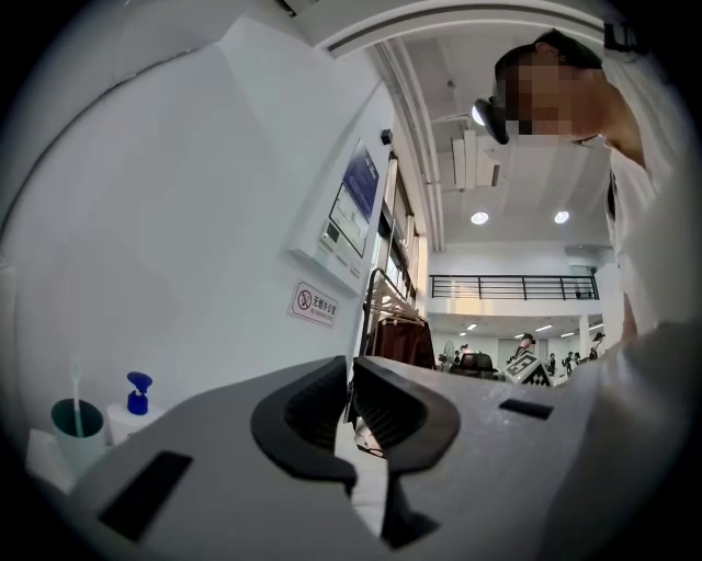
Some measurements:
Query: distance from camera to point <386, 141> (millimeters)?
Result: 1203 millimeters.
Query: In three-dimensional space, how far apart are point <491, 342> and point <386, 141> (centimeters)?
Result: 678 centimeters.
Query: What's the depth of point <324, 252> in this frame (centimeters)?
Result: 56 centimeters.
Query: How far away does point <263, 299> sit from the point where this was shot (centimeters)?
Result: 41 centimeters.
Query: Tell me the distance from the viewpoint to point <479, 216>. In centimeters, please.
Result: 435 centimeters.
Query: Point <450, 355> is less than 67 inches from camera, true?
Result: No.
